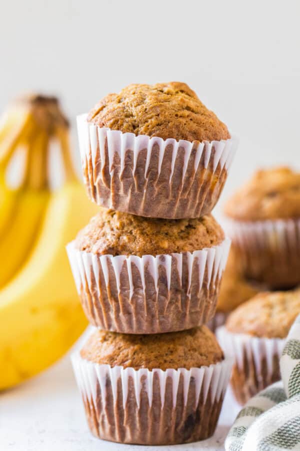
the banana muffin seen at (148, 271) depth from viewpoint - 16.7 inches
the browned muffin crown seen at (147, 234)/the banana stem seen at (37, 162) closer to camera - the browned muffin crown
the bottom muffin seen at (153, 386) distance to camera - 17.0 inches
the browned muffin crown seen at (147, 234) → the bottom muffin seen at (153, 386) length - 2.5 inches
greater camera distance (the surface at (21, 207), the stack of muffin seen at (152, 265)) - the surface at (21, 207)
